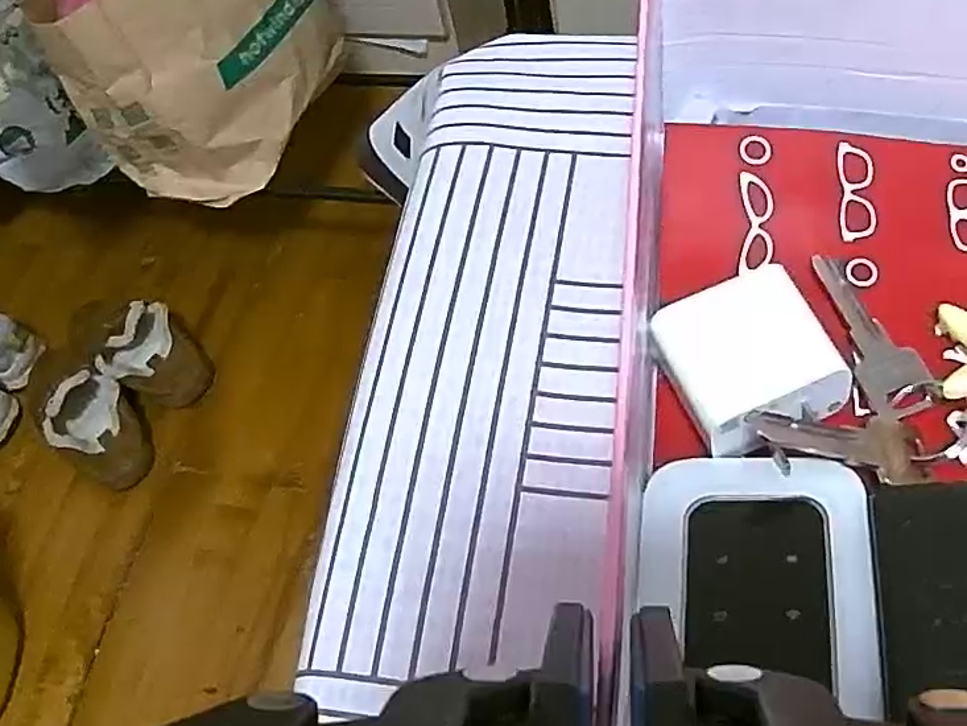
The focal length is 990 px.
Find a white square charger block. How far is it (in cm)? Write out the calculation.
Pixel: (739, 350)
Edge pixels: (679, 394), (819, 323)
Span in the image = √((819 - 679)² + (394 - 323)²) = 157 px
Physical span ≈ 4.3 cm
Distance = focal length · physical span / span in the image = 990 · 4.3 / 157 = 27.1 cm
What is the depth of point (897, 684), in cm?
21.1
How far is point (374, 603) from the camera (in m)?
0.26
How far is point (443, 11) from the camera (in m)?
1.26
